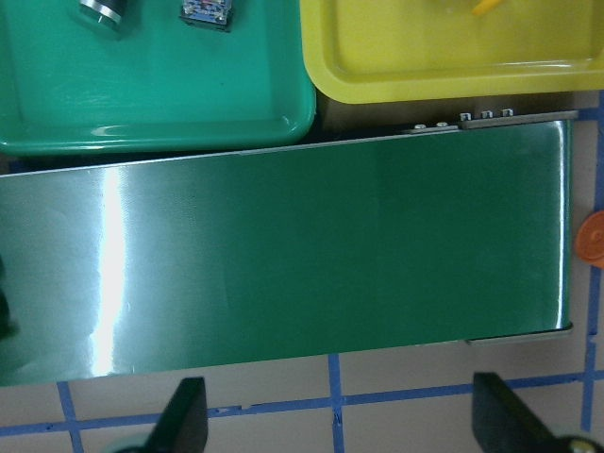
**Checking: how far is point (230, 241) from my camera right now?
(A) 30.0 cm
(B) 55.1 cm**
A

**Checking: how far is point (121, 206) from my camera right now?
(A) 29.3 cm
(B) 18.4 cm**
A

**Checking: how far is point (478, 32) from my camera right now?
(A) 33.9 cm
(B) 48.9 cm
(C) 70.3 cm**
A

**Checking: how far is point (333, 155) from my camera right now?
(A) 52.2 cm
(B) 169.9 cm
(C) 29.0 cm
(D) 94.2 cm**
C

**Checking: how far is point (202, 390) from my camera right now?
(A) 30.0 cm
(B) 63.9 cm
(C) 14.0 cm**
C

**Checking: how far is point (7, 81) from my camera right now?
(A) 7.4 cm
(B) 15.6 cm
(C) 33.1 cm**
C

